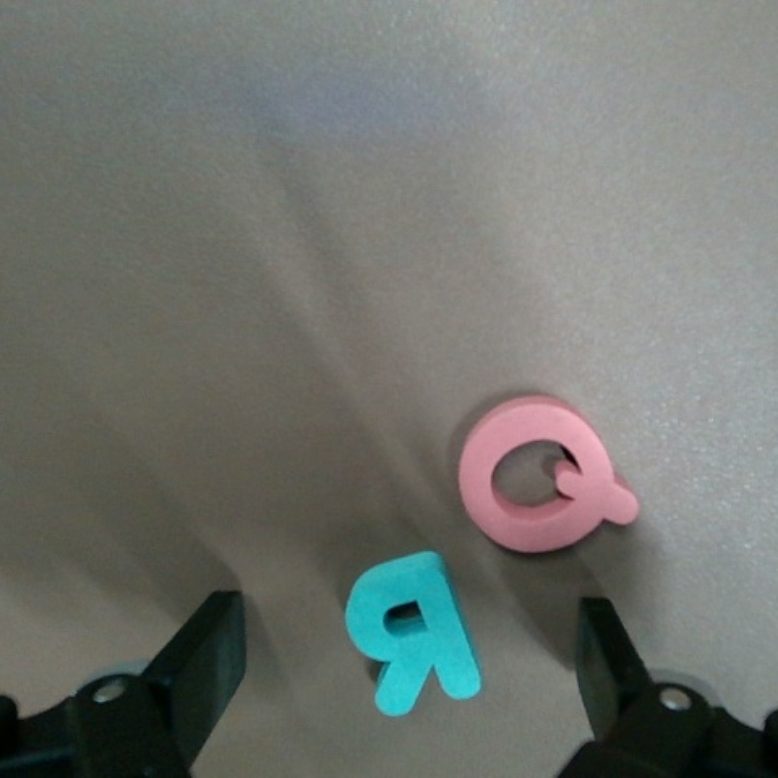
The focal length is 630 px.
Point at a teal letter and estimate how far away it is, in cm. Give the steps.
Position in the image: (404, 619)
Endpoints: (384, 562), (424, 679)
Size in the image = √((424 - 384)² + (679 - 562)²) = 124 px
True size ≈ 2.9 cm
Depth = focal length · true size / size in the image = 630 · 2.9 / 124 = 14.7 cm
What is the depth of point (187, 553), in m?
0.146
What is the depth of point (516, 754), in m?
0.154
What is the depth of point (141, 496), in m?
0.143
